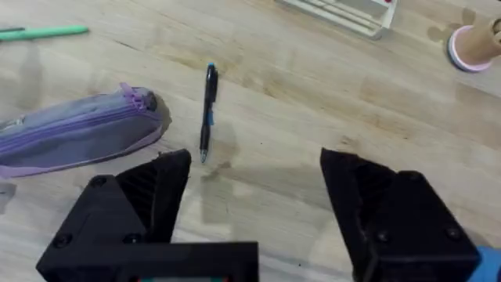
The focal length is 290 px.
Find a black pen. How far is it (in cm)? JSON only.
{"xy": [207, 110], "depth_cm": 41.9}
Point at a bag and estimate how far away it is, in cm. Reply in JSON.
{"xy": [79, 133], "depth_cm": 31.3}
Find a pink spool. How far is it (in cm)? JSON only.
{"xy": [470, 45], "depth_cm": 45.7}
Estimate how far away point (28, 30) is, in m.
0.401
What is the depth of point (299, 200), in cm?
42.5
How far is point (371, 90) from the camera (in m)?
0.462
